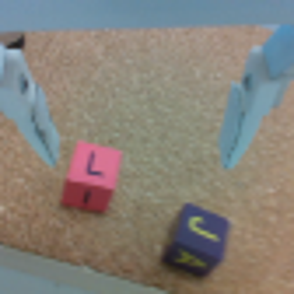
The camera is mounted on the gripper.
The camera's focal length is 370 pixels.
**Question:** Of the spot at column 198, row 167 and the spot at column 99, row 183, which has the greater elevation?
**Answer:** spot at column 99, row 183

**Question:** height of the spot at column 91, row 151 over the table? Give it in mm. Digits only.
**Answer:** 34

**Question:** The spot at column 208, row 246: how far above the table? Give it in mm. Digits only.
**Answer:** 34

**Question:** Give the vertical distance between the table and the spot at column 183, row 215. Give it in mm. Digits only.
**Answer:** 34

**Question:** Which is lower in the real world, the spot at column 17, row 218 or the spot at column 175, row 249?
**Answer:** spot at column 17, row 218

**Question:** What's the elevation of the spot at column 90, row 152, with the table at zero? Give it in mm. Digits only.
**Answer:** 34

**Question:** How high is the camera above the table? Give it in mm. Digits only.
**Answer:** 255

